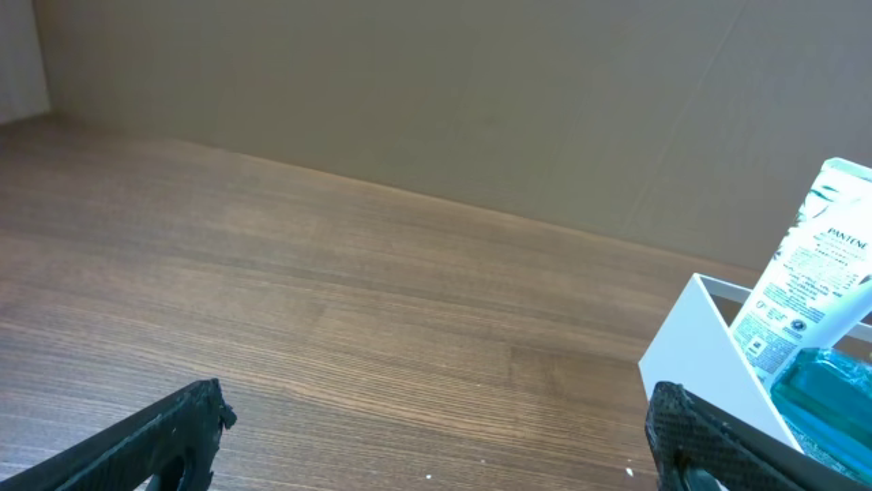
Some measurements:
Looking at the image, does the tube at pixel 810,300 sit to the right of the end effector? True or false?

true

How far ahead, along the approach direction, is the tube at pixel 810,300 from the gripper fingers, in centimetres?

around 17.9 centimetres

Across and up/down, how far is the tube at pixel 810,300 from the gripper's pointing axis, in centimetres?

25.2 centimetres to the right, then 9.0 centimetres down

